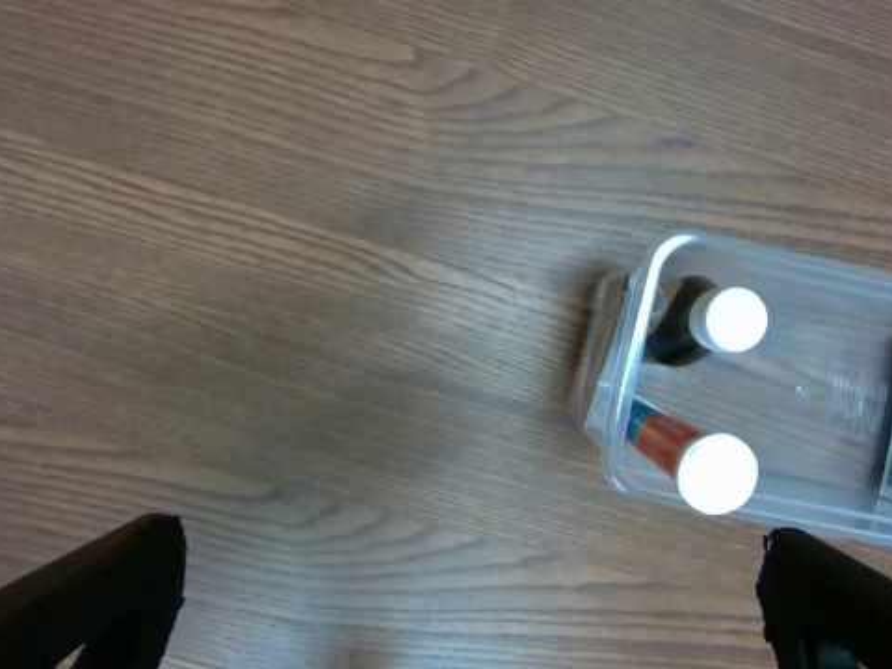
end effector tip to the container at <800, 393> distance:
37.2 centimeters.
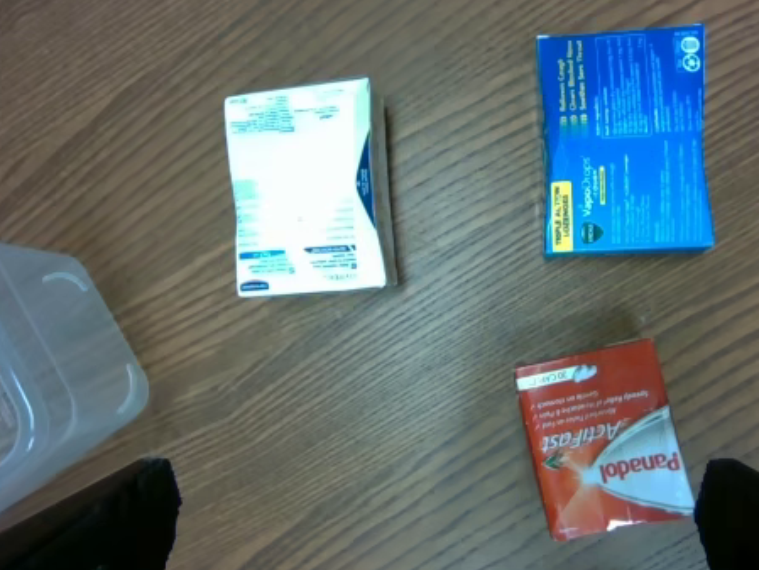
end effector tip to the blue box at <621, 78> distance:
24.6 centimeters.
